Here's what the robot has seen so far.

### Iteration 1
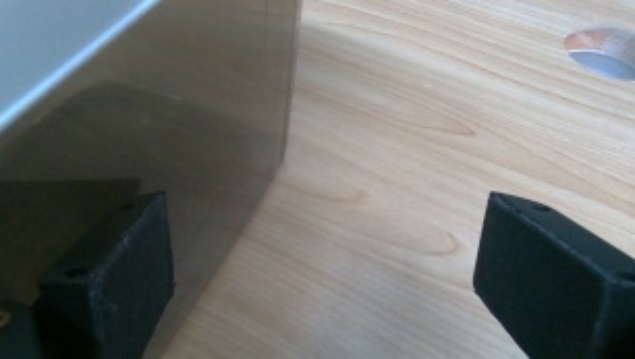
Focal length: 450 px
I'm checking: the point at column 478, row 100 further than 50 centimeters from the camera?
No.
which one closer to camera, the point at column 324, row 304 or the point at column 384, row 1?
The point at column 324, row 304.
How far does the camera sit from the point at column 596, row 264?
7.7 centimeters.
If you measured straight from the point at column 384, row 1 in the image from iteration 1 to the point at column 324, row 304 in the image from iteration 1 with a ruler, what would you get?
21.1 centimeters.

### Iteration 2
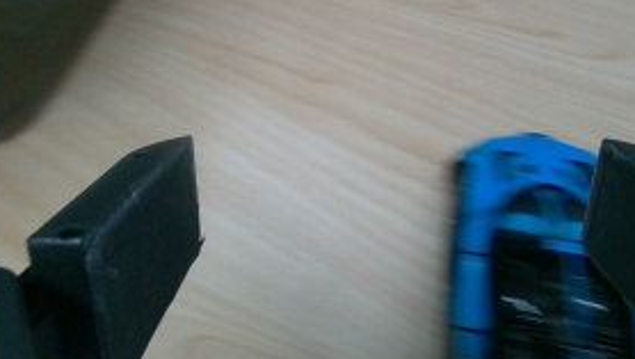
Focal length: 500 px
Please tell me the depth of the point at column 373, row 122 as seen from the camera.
22.5 centimeters.

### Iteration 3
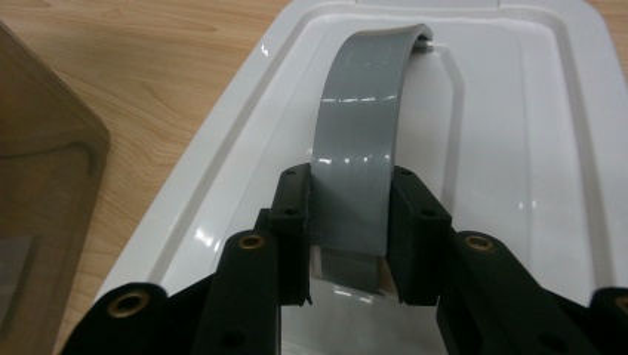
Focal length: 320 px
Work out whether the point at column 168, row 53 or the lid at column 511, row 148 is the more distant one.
The point at column 168, row 53.
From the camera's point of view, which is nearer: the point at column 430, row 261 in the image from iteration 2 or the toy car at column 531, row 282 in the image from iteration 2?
The toy car at column 531, row 282 in the image from iteration 2.

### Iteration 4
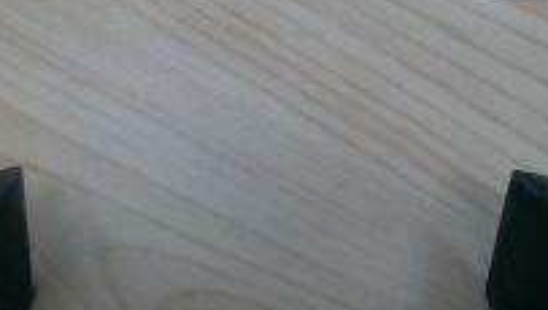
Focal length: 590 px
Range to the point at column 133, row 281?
9.9 centimeters.
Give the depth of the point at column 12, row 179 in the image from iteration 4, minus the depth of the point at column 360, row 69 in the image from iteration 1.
-16.9 centimeters.
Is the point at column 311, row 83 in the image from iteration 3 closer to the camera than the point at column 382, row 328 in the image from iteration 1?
No.
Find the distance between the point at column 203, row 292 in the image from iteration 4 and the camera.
9.9 centimeters.
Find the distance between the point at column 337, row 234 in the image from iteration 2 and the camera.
19.3 centimeters.
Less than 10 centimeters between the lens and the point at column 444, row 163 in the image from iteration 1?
No.
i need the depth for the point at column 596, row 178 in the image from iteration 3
13.4 centimeters.
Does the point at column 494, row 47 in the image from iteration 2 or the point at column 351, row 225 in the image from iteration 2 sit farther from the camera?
The point at column 494, row 47 in the image from iteration 2.
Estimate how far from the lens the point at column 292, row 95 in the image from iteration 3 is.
18.5 centimeters.
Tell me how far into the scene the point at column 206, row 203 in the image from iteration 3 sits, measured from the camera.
16.2 centimeters.
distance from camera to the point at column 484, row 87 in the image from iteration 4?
12.8 centimeters.
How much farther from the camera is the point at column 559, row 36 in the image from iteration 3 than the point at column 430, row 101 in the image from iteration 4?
4.7 centimeters.
